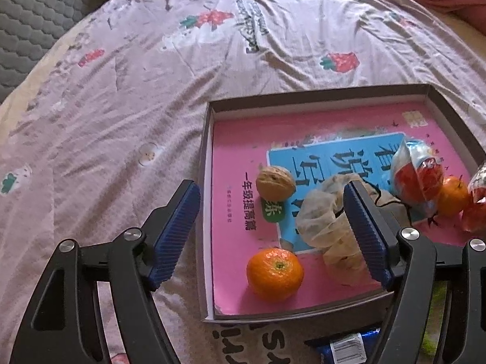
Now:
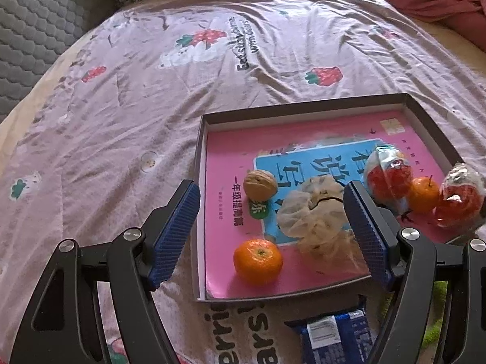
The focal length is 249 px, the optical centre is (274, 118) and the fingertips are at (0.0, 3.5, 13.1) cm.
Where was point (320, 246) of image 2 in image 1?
[349, 257]
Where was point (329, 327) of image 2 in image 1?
[355, 346]
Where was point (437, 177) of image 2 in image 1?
[465, 177]
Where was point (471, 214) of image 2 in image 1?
out of view
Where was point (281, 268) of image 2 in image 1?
[301, 282]
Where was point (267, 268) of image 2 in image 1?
[287, 284]
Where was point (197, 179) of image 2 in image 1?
[202, 175]
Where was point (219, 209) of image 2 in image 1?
[228, 211]
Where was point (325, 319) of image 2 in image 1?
[350, 338]
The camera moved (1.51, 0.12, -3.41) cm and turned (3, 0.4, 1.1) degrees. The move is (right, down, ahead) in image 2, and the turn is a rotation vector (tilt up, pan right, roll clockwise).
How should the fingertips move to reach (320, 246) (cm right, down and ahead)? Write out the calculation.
Same point in image 1: (349, 257)
Lens distortion: too large to triangulate
Depth by eye ≈ 17.9 cm
Right of the camera ≈ 3.7 cm
Down from the camera ≈ 10.2 cm
Offset = (right, down, depth) - fingertips = (3.7, 10.2, 17.9) - (0.0, 3.5, 13.1) = (3.7, 6.7, 4.8) cm
Is that point where the fingertips would close? no
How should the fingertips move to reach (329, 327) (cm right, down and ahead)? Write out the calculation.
Same point in image 1: (355, 346)
Lens distortion: too large to triangulate
Depth by eye ≈ 13.1 cm
Right of the camera ≈ 4.1 cm
Down from the camera ≈ 15.3 cm
Offset = (right, down, depth) - fingertips = (4.1, 15.3, 13.1) - (0.0, 3.5, 13.1) = (4.1, 11.8, 0.0) cm
Is that point where the fingertips would close? no
